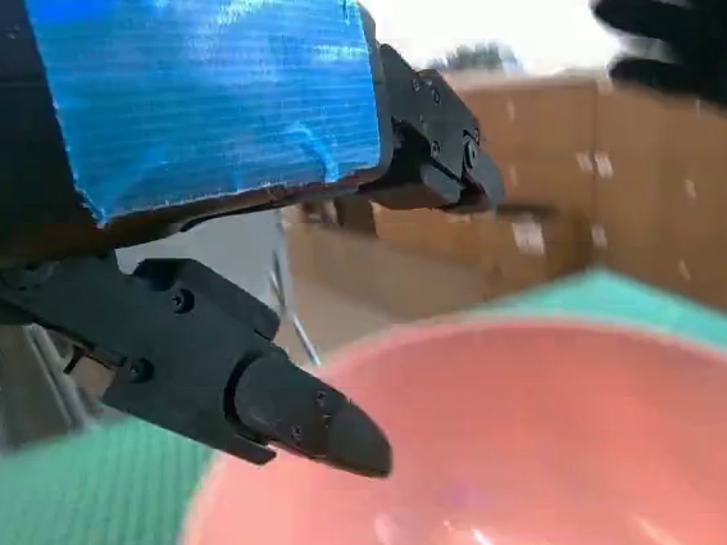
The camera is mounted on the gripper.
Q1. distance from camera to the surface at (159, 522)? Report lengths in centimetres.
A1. About 27.3 centimetres from the camera.

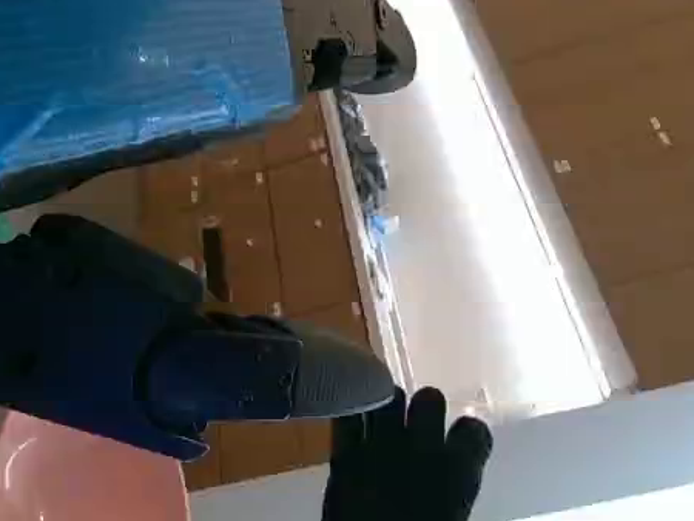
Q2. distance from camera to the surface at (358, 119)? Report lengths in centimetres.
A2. About 263.5 centimetres from the camera.

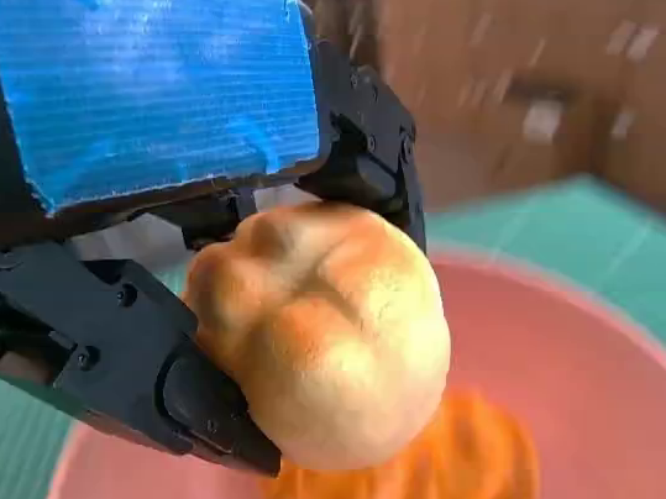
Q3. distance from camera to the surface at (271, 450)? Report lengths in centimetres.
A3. About 10.7 centimetres from the camera.

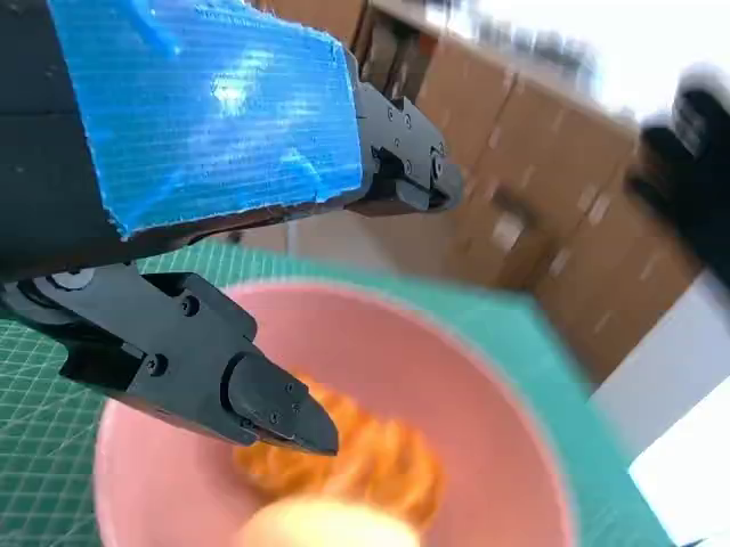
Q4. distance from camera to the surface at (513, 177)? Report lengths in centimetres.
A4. About 205.0 centimetres from the camera.

